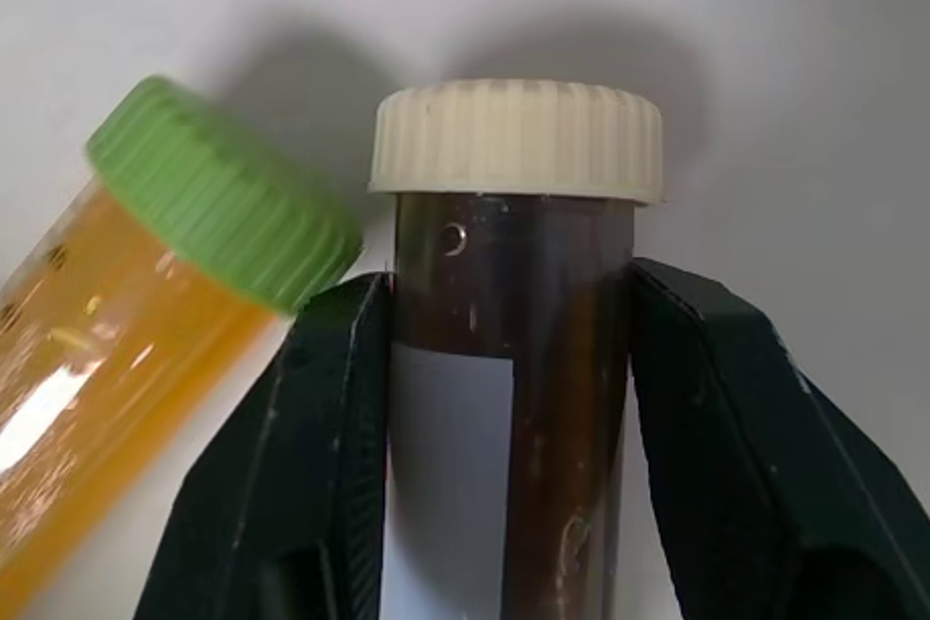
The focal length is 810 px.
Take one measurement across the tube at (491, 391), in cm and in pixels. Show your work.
Physical size: about 2.6 cm
Edge pixels: (392, 391), (625, 391)
Apparent size = 625 - 392 = 233 px
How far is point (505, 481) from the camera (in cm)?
8.2
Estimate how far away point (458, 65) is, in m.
0.116
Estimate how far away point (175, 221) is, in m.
0.095
